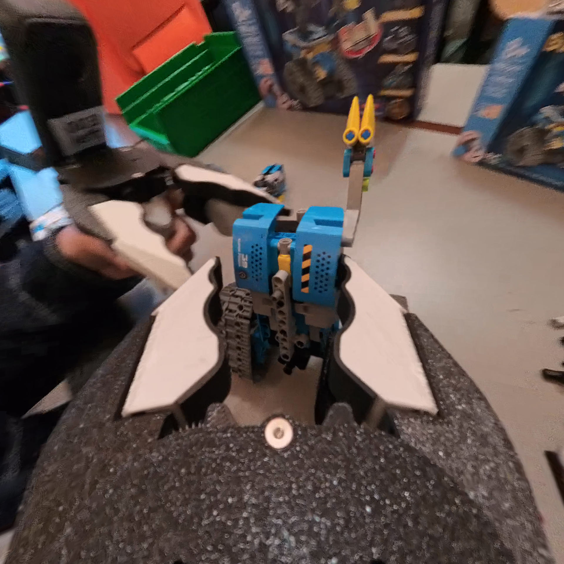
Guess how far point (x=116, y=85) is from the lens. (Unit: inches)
22.6 in

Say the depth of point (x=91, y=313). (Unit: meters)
0.295 m

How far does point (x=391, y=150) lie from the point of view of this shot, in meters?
0.357 m

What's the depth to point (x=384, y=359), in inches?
2.9 in

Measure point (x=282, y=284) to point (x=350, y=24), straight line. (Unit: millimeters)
397 mm

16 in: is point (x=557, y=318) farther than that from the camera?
no

